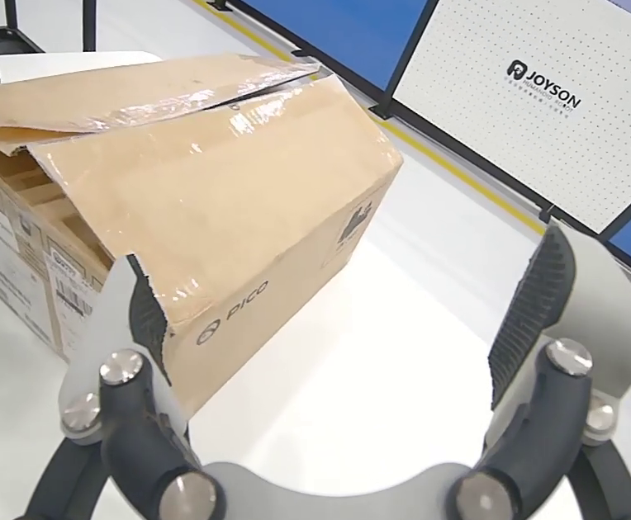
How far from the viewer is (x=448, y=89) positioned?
2.18 metres

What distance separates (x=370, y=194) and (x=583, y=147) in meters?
2.16

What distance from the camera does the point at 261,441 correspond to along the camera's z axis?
1.151 feet

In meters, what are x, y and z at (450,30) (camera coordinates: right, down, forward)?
(0.732, -1.244, 2.005)

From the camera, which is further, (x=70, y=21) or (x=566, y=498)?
(x=70, y=21)

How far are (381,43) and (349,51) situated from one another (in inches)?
8.32

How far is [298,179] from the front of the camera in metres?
0.31

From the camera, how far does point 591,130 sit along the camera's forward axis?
1.88m

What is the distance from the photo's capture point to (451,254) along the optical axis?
1640mm

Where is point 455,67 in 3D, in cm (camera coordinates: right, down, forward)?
(78.2, -107.1, 209.1)

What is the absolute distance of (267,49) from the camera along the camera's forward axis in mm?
2353

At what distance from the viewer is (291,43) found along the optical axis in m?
2.52

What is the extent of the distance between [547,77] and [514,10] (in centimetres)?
38.9

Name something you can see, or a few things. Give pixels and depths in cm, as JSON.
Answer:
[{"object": "box", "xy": [211, 190], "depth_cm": 27.1}]

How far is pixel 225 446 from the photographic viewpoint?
1.119 feet

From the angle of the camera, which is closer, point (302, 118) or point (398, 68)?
point (302, 118)

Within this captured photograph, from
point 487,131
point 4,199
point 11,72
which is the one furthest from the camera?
point 487,131

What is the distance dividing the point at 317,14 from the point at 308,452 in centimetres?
253.0
